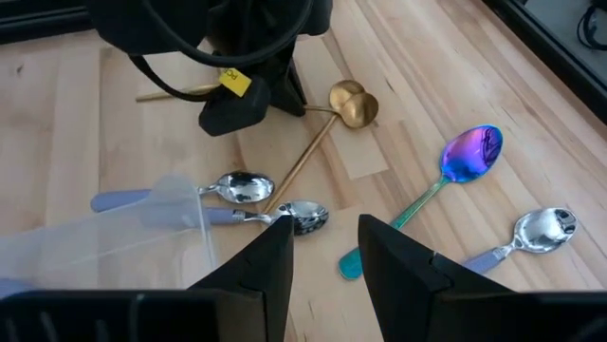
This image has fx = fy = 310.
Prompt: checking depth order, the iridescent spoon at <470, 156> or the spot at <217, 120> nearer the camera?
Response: the spot at <217, 120>

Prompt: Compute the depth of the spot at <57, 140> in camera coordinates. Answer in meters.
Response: 0.311 meters

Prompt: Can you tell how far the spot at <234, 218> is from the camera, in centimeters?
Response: 26.7 centimeters

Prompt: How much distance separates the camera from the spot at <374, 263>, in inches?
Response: 3.6 inches

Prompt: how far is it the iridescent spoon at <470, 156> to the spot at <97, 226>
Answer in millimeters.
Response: 342 millimeters

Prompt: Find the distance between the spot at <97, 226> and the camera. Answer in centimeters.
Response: 26.7 centimeters

